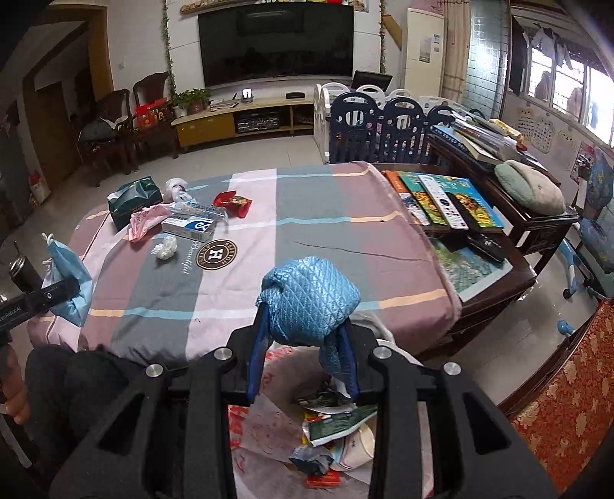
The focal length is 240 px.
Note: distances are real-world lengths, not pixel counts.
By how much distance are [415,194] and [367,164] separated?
0.691ft

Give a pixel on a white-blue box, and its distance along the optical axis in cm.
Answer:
(188, 227), 45.4 cm

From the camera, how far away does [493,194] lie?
0.489m

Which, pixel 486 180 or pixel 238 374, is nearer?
pixel 238 374

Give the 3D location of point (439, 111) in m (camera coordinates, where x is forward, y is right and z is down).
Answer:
(1.367, 1.037, -1.054)

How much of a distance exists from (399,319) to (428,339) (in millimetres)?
84

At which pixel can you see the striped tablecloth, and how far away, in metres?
(307, 215), 0.499 metres

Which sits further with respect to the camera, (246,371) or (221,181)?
(221,181)

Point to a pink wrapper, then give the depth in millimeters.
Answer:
(144, 221), 457 millimeters

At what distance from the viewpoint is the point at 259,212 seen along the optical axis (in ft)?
1.679

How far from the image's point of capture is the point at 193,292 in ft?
1.182

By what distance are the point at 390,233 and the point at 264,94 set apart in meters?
2.564

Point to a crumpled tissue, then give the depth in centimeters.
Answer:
(165, 248), 40.4 centimeters

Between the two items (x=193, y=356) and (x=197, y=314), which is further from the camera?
(x=197, y=314)

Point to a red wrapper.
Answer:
(232, 202)

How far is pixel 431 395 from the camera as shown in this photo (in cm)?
6.2

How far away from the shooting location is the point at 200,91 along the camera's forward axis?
1862 millimetres

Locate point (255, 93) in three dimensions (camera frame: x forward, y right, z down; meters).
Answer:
(2.211, -0.556, -1.760)

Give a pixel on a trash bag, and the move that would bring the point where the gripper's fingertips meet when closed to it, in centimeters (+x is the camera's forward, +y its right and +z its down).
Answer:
(269, 430), offset (14.2, -5.3, 23.2)

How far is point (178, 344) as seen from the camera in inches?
11.46

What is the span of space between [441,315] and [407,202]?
0.280 metres

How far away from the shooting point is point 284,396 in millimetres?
309

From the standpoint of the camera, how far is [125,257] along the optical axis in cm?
42.1
